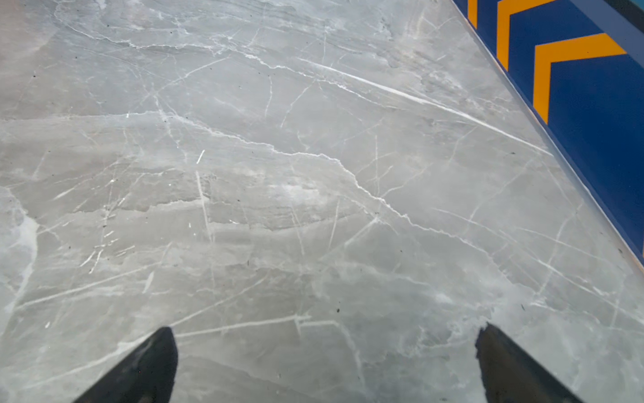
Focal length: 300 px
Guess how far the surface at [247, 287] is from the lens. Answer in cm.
The distance from the camera to the surface at [247, 287] is 18.1 cm.
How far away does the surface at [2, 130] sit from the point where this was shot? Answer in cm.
The depth of the surface at [2, 130] is 21.8 cm.
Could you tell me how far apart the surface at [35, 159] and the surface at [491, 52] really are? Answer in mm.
The direct distance between the surface at [35, 159] and the surface at [491, 52] works out to 474 mm.
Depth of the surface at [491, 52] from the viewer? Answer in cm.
The surface at [491, 52] lies at roughly 37.4 cm from the camera.
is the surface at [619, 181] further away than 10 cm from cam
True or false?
true
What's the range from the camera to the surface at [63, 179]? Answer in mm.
Relative to the camera, the surface at [63, 179] sits at a depth of 204 mm.
